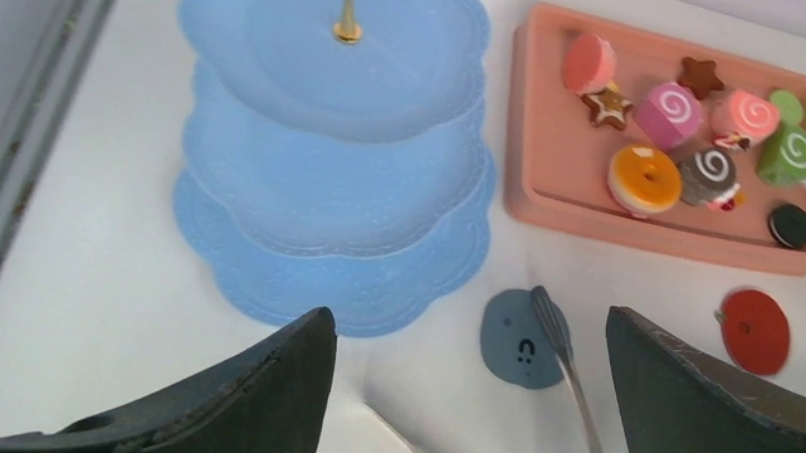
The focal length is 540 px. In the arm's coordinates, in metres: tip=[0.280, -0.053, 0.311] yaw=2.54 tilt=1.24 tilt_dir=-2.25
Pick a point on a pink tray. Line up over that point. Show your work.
Pink tray: pixel (557, 196)
Going straight down, the gripper lands at: (385, 407)
Gap right in the picture ≈ 0.147 m
Gap up in the picture ≈ 0.189 m
Picture right, in the arm's axes = (cos(yaw), sin(yaw)) = (cos(2.54), sin(2.54)) = (-0.824, 0.566)
Picture up, in the arm's axes = (-sin(yaw), cos(yaw)) = (-0.566, -0.824)
Move = gap right * picture right + gap up * picture up = 0.147 * (-0.824, 0.566) + 0.189 * (-0.566, -0.824) = (-0.228, -0.073) m
New position = tip + move = (0.280, -0.053) + (-0.228, -0.073) = (0.052, -0.126) m
Length of the move = sqrt((-0.228)^2 + (-0.073)^2) = 0.239 m
Lined up before moving (within 0.02 m)? 0.239 >= 0.02, so no
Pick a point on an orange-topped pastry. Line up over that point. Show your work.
Orange-topped pastry: pixel (641, 175)
Going straight down, the gripper lands at: (385, 407)
Gap right in the picture ≈ 0.217 m
Gap up in the picture ≈ 0.203 m
Picture right, in the arm's axes = (cos(yaw), sin(yaw)) = (cos(2.54), sin(2.54)) = (-0.824, 0.566)
Picture up, in the arm's axes = (-sin(yaw), cos(yaw)) = (-0.566, -0.824)
Move = gap right * picture right + gap up * picture up = 0.217 * (-0.824, 0.566) + 0.203 * (-0.566, -0.824) = (-0.294, -0.044) m
New position = tip + move = (0.280, -0.053) + (-0.294, -0.044) = (-0.014, -0.097) m
Length of the move = sqrt((-0.294)^2 + (-0.044)^2) = 0.297 m
Lined up before moving (within 0.02 m)? 0.297 >= 0.02, so no
